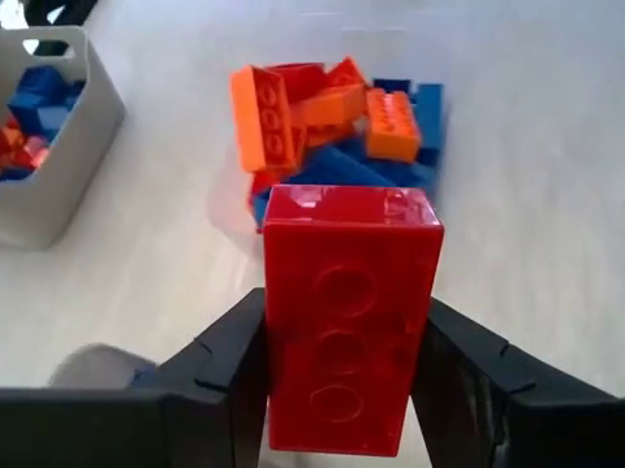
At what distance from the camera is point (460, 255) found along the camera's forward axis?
30.7cm

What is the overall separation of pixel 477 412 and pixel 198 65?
458 mm

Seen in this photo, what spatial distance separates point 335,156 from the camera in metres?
0.284

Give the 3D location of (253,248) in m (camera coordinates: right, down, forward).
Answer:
(-0.047, 0.012, 0.330)

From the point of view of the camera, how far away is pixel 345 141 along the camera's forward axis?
0.984 feet

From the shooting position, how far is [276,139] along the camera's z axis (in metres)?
0.272

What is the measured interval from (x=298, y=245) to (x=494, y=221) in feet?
0.907

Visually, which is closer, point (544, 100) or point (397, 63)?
point (544, 100)

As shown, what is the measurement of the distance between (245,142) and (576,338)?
0.241 meters

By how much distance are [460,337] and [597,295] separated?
0.259 metres

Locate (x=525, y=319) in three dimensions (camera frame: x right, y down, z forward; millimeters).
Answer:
(137, 55, 281)

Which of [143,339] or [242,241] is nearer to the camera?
[143,339]

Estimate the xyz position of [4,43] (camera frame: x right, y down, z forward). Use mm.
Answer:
(-302, -187, 391)

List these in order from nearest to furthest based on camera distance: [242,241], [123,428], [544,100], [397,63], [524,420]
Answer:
[123,428]
[524,420]
[242,241]
[544,100]
[397,63]

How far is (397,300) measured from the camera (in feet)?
0.264

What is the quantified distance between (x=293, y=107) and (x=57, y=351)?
0.255 meters

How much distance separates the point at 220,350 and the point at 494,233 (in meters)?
0.283

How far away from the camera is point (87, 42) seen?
1.170ft

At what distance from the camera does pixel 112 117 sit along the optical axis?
0.403m

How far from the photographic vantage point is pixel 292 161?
0.279m

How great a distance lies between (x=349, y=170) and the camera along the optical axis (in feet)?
0.914

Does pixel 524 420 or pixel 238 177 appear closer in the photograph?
pixel 524 420

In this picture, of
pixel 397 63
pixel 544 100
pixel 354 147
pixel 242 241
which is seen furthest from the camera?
pixel 397 63
